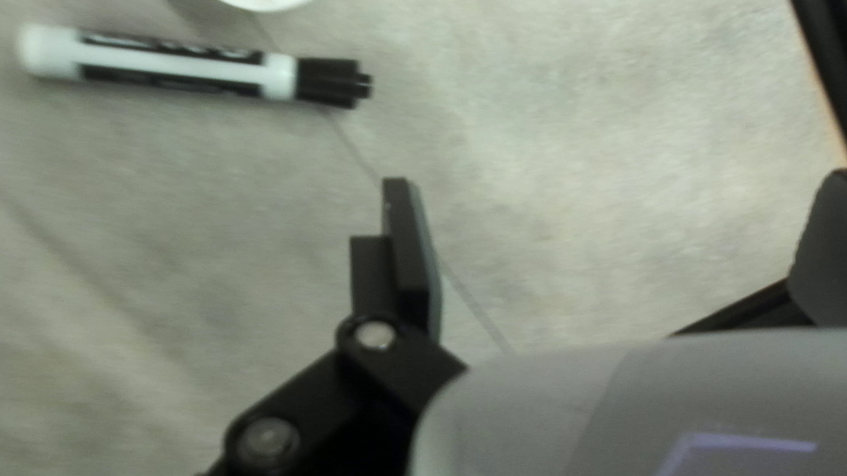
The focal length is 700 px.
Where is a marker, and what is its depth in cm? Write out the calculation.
Location: (62, 53)
Opposite edges: (18, 48), (371, 86)
Span in pixels = √((371 − 18)² + (86 − 48)²) = 355 px
Physical span ≈ 11.2 cm
Distance from the camera = focal length × physical span ÷ span in pixels = 700 × 11.2 ÷ 355 = 22.1 cm
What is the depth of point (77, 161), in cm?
25.0
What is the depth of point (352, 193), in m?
0.264
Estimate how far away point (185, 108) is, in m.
0.243
